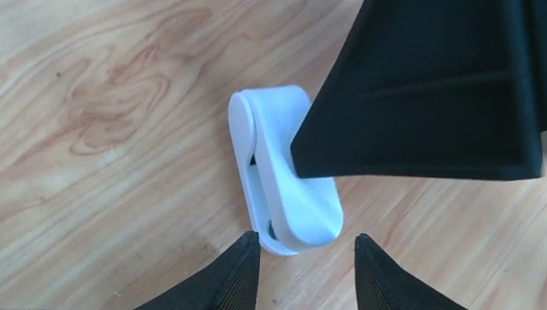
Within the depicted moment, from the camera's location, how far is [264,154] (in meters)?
0.160

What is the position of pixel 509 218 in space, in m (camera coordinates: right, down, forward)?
(0.125, 0.034, 0.227)

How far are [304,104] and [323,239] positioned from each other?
0.050m

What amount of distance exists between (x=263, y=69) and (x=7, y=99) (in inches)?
3.86

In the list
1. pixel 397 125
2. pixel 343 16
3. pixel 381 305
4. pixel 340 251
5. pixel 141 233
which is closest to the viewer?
pixel 381 305

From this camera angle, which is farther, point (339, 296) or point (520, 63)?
point (339, 296)

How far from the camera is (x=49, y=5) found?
180mm

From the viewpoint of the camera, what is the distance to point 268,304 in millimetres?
176

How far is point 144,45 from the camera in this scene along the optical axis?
188 mm

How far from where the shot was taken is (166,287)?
0.545 feet

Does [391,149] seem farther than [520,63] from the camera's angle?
Yes

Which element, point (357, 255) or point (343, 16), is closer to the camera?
point (357, 255)

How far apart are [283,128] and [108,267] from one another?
8.0cm

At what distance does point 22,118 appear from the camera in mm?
166

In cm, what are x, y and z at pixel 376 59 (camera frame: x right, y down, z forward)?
(2.9, -2.6, 12.3)

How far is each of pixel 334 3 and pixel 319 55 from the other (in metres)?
0.031

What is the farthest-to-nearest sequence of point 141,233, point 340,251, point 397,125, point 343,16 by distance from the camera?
point 343,16 → point 340,251 → point 141,233 → point 397,125

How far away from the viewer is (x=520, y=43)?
0.295 ft

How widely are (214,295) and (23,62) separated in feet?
0.421

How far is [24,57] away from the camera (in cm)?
17.2

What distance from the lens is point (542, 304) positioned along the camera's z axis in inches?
8.69

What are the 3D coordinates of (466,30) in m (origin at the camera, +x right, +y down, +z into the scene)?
(0.046, -0.030, 0.106)

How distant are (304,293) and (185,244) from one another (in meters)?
0.052
